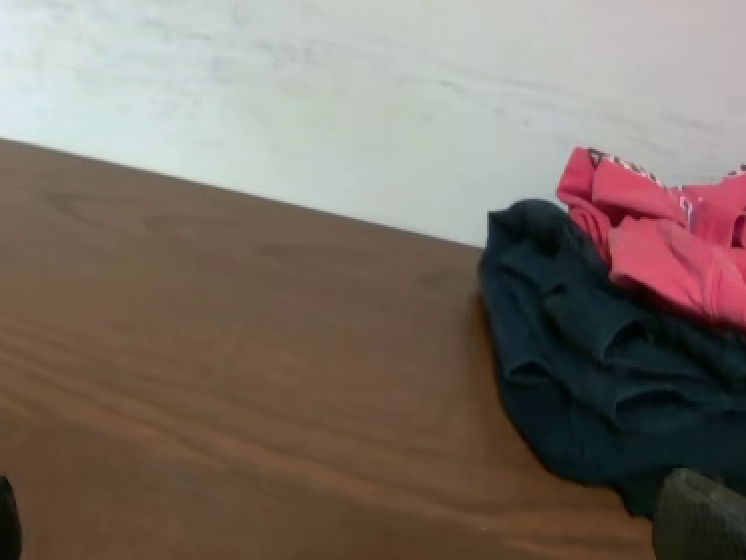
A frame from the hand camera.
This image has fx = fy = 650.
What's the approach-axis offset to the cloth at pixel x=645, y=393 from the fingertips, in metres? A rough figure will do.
0.21
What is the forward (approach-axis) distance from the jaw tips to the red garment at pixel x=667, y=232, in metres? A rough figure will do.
0.28
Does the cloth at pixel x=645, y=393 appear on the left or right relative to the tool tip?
right
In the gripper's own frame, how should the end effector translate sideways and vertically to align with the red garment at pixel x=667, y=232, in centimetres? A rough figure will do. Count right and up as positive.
[19, -5]
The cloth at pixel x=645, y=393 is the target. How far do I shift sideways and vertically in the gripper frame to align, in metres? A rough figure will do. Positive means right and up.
[0.16, -0.12]
